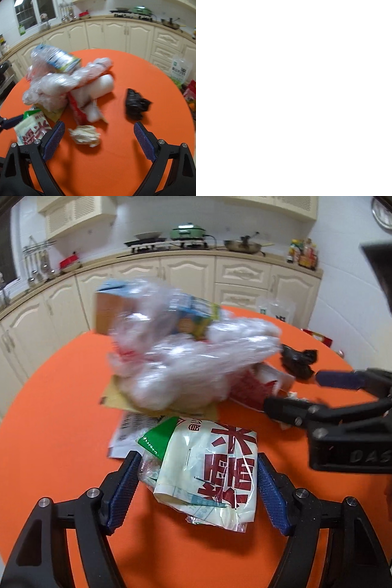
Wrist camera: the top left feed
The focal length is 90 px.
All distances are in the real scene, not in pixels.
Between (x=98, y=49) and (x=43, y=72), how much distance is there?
0.26 m

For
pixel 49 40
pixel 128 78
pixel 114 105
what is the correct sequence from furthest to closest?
pixel 49 40
pixel 128 78
pixel 114 105

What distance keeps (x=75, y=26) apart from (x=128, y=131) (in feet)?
5.53

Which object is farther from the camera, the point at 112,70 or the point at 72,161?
the point at 112,70

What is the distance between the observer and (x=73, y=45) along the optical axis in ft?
4.42

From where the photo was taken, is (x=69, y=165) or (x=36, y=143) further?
(x=69, y=165)

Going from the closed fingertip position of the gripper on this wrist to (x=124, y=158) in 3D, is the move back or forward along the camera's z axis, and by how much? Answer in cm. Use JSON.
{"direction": "back", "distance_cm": 2.6}

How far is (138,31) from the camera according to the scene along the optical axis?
0.92 meters

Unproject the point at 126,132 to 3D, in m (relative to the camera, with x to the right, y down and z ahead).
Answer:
(0.042, 0.051, 0.128)

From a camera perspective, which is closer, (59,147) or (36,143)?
(36,143)

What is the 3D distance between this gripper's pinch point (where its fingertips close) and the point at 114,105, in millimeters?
46

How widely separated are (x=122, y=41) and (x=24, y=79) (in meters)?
1.39

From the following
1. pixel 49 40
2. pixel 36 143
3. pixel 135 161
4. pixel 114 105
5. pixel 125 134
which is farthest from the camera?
pixel 49 40

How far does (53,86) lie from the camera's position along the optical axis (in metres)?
0.09

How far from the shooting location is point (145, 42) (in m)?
0.98

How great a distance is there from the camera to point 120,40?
1.21 meters

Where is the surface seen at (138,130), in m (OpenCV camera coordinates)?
(0.047, 0.038, 0.097)

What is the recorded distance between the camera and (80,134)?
107 mm

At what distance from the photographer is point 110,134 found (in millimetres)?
129

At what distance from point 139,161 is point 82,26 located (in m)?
1.84

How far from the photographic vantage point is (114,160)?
0.339 ft

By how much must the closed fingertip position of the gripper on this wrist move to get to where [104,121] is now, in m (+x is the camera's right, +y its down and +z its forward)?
(0.008, 0.002, 0.013)

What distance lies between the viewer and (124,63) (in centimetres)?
24.4

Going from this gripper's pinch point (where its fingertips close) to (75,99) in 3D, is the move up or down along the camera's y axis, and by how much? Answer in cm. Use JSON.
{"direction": "up", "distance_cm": 3.3}

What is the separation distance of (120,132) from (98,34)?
1.66 meters

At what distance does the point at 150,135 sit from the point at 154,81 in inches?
6.39

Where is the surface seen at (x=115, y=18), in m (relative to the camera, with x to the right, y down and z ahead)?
(0.254, -1.150, 0.948)
